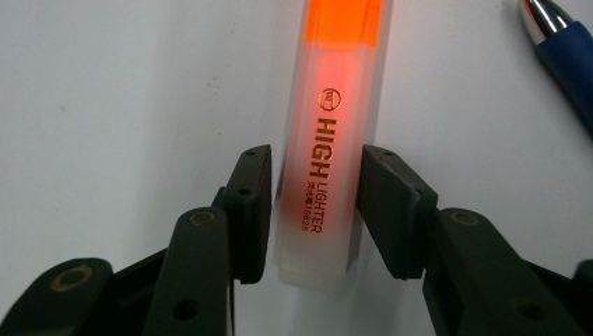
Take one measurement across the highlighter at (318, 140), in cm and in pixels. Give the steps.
Actual span ≈ 2.3 cm
Edges: (290, 137), (360, 146)
Span in the image = sqrt((360 - 290)^2 + (146 - 137)^2) = 71 px
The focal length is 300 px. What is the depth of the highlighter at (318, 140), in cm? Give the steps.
Depth = focal length * actual span / span in the image = 300 * 2.3 / 71 = 9.7 cm
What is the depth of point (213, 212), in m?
0.072
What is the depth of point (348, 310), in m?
0.111
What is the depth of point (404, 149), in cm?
10.5
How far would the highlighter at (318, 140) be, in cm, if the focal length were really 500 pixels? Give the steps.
Depth = focal length * actual span / span in the image = 500 * 2.3 / 71 = 16.2 cm
